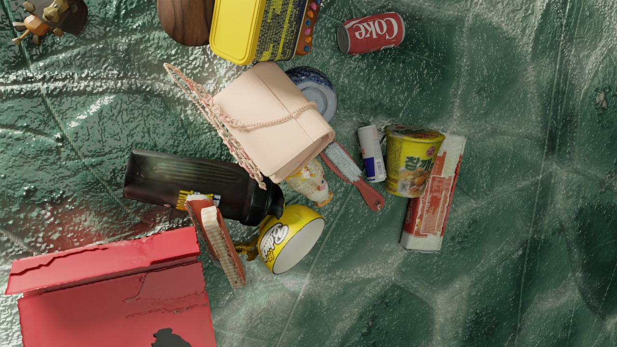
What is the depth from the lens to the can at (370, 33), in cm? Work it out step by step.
Edges: (336, 39), (404, 26)
Physical size across the view ≈ 10.9 cm
Size in the image = √((404 − 336)² + (39 − 26)²) = 69 px
Focal length ≈ 440 px
Distance from the camera = focal length × physical size / size in the image = 440 × 10.9 / 69 = 69.5 cm
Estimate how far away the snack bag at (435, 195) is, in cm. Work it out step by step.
Edges: (446, 132), (418, 251)
Physical size across the view ≈ 22.3 cm
Size in the image = √((446 − 418)² + (251 − 132)²) = 122 px
Distance from the camera = focal length × physical size / size in the image = 440 × 22.3 / 122 = 80.4 cm
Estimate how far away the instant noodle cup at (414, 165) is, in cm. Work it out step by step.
Edges: (412, 125), (412, 197)
Physical size across the view ≈ 12.3 cm
Size in the image = 197 − 125 = 72 px
Distance from the camera = focal length × physical size / size in the image = 440 × 12.3 / 72 = 75.2 cm
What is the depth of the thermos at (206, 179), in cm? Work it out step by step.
Edges: (127, 168), (284, 204)
Physical size across the view ≈ 23.5 cm
Size in the image = √((284 − 127)² + (204 − 168)²) = 161 px
Distance from the camera = focal length × physical size / size in the image = 440 × 23.5 / 161 = 64.2 cm
